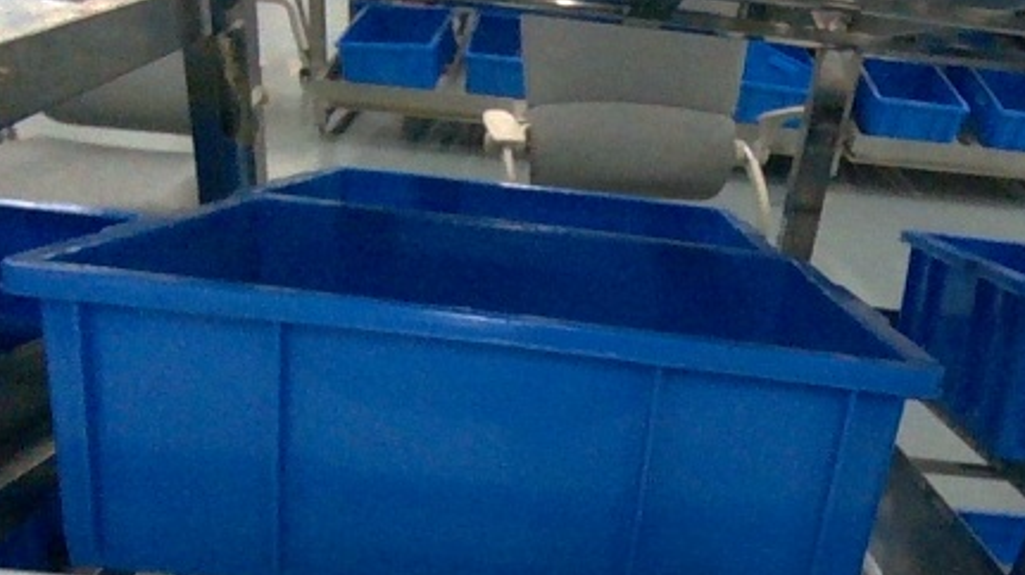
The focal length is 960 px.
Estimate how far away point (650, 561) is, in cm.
51.7
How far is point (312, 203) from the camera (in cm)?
79.1
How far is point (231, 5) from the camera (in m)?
0.97
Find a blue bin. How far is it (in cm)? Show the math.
Pixel: (524, 419)
Opposite edges: (51, 367), (888, 460)
Apparent span = √((888 − 51)² + (460 − 367)²) = 842 px
Real span ≈ 42.4 cm
Distance = focal length × real span / apparent span = 960 × 42.4 / 842 = 48.3 cm
